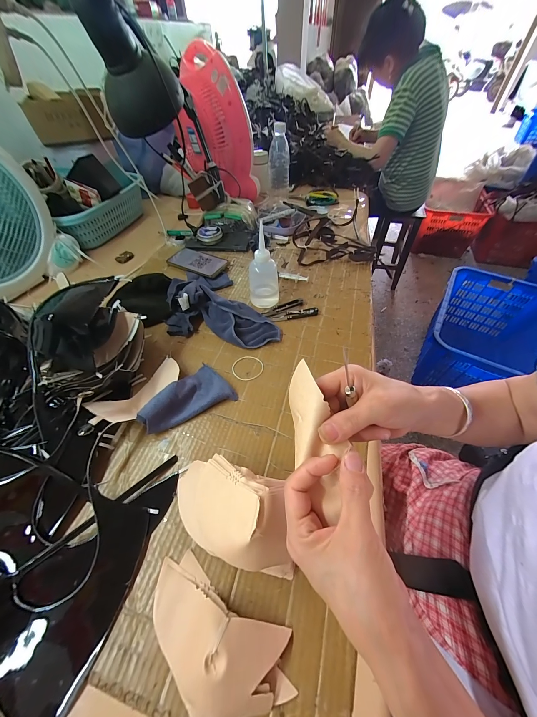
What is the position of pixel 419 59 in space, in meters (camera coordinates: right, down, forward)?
(0.577, -1.144, 0.967)

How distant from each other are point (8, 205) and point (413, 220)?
1.766 metres

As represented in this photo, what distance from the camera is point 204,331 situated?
1.736ft

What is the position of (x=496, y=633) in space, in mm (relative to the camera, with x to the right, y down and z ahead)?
(197, 238, 218)

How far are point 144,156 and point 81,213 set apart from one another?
377 mm

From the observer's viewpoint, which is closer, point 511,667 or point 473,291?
point 511,667

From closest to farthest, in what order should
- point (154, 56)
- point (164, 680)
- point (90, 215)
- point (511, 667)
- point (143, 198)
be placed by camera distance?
point (511, 667), point (164, 680), point (154, 56), point (90, 215), point (143, 198)

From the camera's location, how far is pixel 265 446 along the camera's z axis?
0.378 m

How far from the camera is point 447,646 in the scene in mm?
246

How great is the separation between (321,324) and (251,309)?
6.02 inches

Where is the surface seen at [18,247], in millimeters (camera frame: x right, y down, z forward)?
(-575, -256, 582)

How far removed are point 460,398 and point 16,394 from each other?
1.894 feet

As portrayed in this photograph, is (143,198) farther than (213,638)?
Yes

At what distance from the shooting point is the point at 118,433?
401mm

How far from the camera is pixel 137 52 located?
45.8 cm

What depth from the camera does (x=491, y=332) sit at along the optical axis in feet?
4.708

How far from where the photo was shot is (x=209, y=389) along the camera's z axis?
0.439 m

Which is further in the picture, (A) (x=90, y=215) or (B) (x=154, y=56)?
(A) (x=90, y=215)

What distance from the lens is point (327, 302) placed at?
563 millimetres

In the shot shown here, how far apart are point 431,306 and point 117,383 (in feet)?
6.365

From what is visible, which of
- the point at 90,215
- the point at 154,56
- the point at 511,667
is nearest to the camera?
the point at 511,667

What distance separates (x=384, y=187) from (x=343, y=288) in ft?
3.643

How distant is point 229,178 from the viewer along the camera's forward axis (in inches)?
30.15
